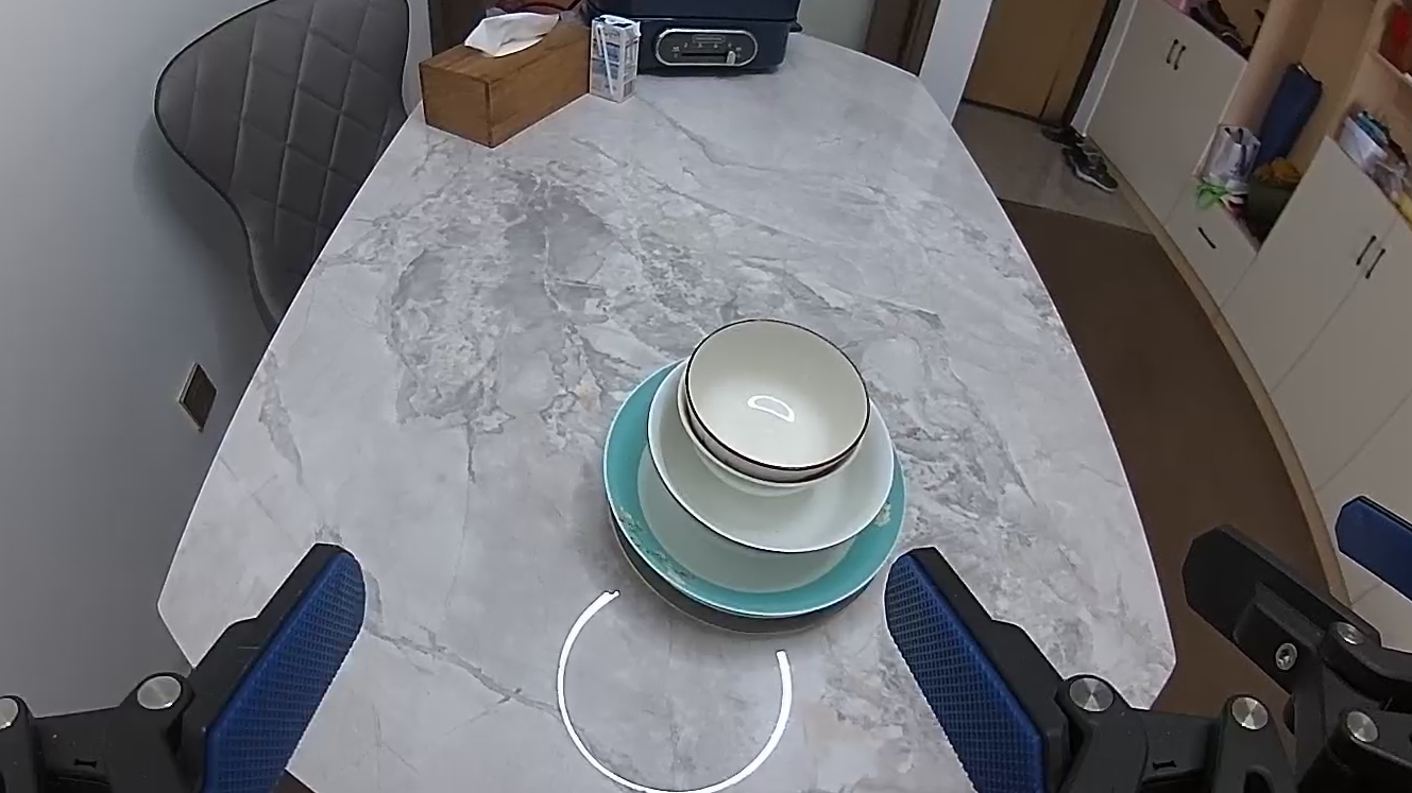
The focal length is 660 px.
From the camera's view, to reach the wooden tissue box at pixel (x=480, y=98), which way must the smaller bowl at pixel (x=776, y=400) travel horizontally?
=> left
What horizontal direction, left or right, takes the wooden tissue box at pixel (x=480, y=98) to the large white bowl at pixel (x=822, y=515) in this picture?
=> right
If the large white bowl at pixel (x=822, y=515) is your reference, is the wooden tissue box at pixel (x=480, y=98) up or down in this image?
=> up
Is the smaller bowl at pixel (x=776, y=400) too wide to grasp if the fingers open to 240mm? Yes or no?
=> No
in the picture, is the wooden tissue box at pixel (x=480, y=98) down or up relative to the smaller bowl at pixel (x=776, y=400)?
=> up
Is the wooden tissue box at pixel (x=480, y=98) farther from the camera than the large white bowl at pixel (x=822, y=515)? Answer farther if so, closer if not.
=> farther
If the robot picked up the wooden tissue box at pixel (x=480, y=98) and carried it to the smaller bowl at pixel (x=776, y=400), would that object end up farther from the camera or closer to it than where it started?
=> closer
